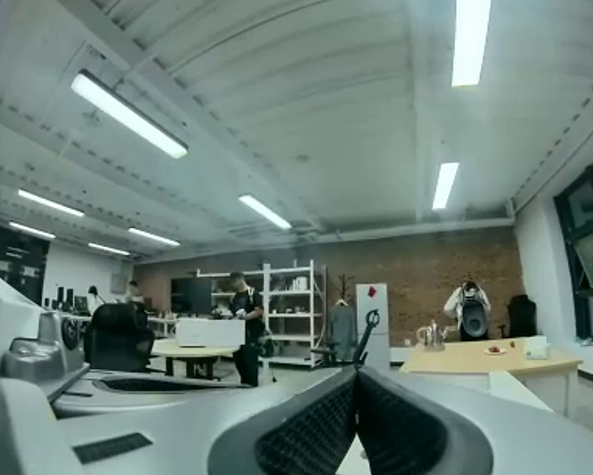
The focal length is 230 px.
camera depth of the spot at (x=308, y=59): 1.59 metres.
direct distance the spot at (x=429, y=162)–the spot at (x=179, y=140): 2.77 metres.
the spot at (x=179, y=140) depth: 2.14 metres.
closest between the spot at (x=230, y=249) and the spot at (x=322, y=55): The spot at (x=322, y=55).
